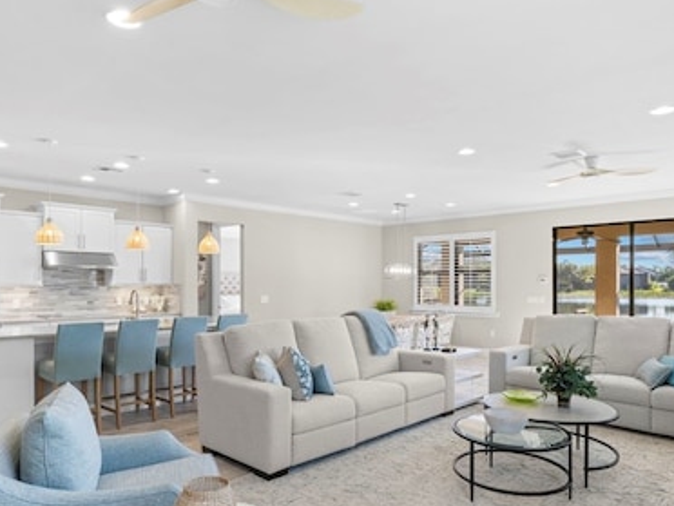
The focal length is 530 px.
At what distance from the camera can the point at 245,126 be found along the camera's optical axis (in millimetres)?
4410

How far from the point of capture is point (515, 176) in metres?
6.31

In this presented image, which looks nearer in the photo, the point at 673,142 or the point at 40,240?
the point at 673,142

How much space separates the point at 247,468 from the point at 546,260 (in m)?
6.45

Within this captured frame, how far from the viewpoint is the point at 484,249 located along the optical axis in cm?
931

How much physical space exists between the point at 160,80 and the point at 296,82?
2.84 feet

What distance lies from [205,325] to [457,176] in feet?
11.0

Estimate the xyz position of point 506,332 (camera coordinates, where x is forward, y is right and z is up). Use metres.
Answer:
(8.85, 2.89, -1.37)

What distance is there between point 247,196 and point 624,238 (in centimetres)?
557

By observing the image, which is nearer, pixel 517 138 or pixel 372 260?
pixel 517 138

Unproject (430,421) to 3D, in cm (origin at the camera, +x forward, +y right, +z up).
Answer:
(465, 85, -153)

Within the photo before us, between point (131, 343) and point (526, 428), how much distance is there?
3.42 m

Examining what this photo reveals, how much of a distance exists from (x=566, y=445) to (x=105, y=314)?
20.6ft

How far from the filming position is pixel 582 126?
14.0ft

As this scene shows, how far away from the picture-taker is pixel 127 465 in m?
2.42

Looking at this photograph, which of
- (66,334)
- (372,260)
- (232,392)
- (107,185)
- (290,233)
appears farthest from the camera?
(372,260)

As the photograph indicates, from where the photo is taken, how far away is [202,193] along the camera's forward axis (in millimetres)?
7454

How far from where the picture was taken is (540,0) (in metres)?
2.48

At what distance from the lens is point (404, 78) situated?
3392 millimetres

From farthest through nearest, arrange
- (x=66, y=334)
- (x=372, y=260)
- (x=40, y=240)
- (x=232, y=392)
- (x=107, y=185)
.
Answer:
(x=372, y=260) → (x=107, y=185) → (x=40, y=240) → (x=66, y=334) → (x=232, y=392)

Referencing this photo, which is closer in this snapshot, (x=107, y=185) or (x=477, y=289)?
(x=107, y=185)

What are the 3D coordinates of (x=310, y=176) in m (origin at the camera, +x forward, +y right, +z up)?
(6.38, -0.31, 0.89)

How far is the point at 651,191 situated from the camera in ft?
23.1
